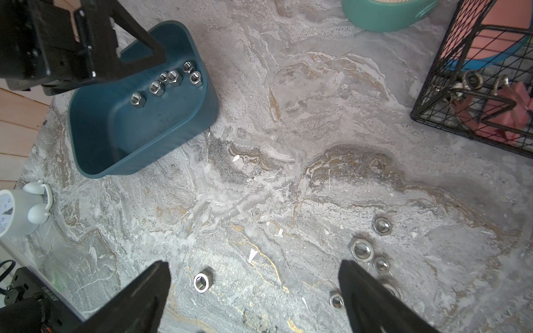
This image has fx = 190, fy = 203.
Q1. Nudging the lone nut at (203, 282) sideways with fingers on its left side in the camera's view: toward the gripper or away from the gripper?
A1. toward the gripper

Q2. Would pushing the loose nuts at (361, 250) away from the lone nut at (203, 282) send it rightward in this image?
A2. yes

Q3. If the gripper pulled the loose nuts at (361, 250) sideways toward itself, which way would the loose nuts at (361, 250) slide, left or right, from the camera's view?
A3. left

